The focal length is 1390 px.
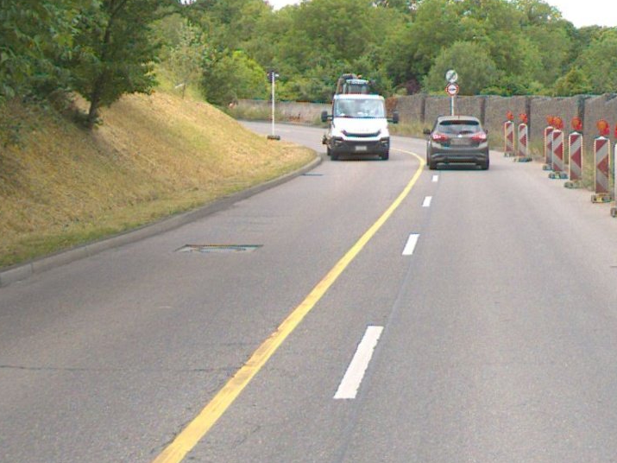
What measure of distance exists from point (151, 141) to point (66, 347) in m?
23.3

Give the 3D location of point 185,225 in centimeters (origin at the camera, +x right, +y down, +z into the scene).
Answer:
(-187, -10, 2219)

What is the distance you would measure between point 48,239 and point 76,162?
7.83 m

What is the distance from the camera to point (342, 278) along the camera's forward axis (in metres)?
14.5

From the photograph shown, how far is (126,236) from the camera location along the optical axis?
18.7 meters

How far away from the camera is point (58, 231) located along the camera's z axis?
18721mm

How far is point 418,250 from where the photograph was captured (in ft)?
58.3

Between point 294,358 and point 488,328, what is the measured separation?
6.68 feet

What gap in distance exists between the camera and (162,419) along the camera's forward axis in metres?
7.71

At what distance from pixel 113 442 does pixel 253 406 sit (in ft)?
3.44

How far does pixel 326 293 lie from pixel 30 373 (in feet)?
14.3

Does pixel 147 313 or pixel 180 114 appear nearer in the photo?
pixel 147 313

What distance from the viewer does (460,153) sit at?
131 ft

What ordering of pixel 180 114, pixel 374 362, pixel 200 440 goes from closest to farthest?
pixel 200 440 < pixel 374 362 < pixel 180 114

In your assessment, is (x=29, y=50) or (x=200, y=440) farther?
(x=29, y=50)

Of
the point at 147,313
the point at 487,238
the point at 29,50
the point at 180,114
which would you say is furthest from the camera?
the point at 180,114

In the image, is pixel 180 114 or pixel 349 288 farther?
pixel 180 114

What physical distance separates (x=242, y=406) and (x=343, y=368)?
1.39 meters

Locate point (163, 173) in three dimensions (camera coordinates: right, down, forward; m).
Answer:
(-3.05, -1.20, 30.47)

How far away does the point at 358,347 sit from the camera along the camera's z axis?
10170 millimetres

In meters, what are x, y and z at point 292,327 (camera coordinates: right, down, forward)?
(-0.12, 0.71, 11.12)

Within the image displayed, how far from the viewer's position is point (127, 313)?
12063 millimetres

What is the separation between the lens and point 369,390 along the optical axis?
8.56 meters
